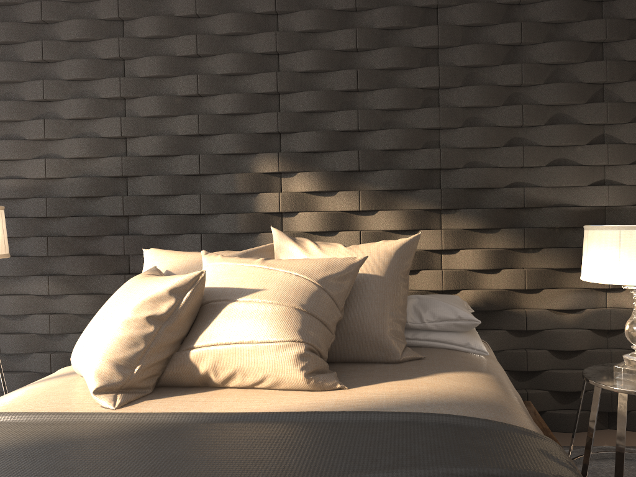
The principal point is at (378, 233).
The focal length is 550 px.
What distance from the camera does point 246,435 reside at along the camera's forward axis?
1.27 meters

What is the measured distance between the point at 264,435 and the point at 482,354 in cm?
115

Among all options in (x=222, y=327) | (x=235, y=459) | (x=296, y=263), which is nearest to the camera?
(x=235, y=459)

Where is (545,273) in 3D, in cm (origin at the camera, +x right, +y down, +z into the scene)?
(81, 20, 266)

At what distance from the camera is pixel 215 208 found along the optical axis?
2.74 meters

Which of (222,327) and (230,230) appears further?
(230,230)

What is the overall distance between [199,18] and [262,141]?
0.71 meters

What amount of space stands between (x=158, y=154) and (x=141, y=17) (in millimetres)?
703

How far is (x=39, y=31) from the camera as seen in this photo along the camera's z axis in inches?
111

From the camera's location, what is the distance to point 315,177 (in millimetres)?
2698

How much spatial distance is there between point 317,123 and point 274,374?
4.80 ft

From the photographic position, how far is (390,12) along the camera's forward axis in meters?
2.67

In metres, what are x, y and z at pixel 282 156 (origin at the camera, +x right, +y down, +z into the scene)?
(-0.47, -0.38, 2.71)

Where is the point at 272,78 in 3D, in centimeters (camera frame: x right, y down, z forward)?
(-52, -77, 271)

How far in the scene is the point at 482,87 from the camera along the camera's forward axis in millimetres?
2646

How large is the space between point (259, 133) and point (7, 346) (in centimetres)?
170

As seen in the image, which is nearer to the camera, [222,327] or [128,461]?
[128,461]

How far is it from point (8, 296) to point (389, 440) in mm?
2480

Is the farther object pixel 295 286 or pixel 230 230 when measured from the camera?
pixel 230 230

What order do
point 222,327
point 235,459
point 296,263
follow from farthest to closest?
point 296,263 > point 222,327 > point 235,459

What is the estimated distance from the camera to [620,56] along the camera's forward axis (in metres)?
2.64

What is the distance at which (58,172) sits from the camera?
278cm

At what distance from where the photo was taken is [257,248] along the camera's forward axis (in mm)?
2261
